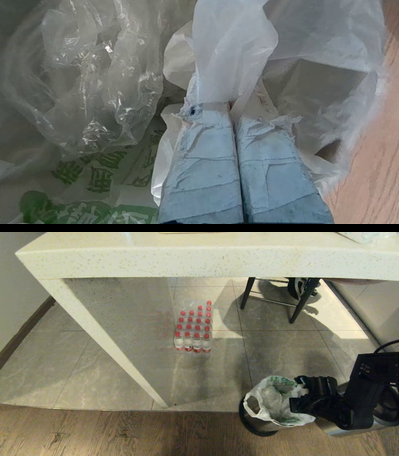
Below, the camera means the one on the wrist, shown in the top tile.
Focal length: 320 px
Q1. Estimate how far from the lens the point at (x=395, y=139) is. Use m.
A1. 0.447 m.

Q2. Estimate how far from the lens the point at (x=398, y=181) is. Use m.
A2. 0.476 m.

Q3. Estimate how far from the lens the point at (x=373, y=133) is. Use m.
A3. 0.444 m.

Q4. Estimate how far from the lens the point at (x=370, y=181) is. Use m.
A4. 0.476 m.

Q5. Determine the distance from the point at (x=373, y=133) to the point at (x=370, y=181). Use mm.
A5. 79 mm.

